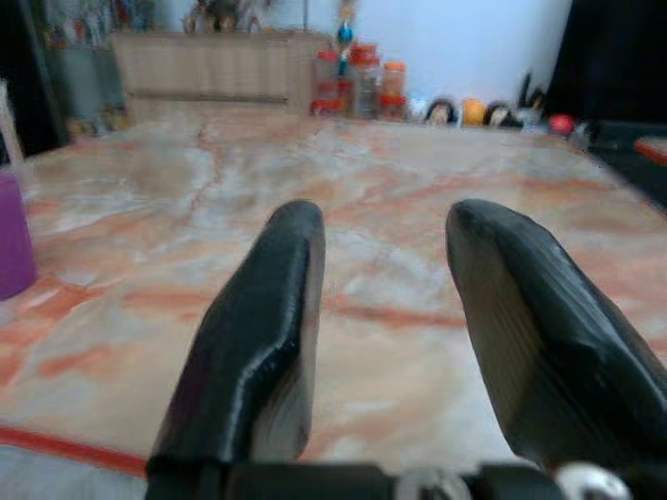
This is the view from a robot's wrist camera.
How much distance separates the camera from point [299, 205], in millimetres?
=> 93
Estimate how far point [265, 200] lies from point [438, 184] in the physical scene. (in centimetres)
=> 24.0
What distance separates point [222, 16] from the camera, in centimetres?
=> 128.6
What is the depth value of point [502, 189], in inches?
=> 22.6
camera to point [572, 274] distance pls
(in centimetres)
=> 6.6
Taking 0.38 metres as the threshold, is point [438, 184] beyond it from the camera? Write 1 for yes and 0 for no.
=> 1
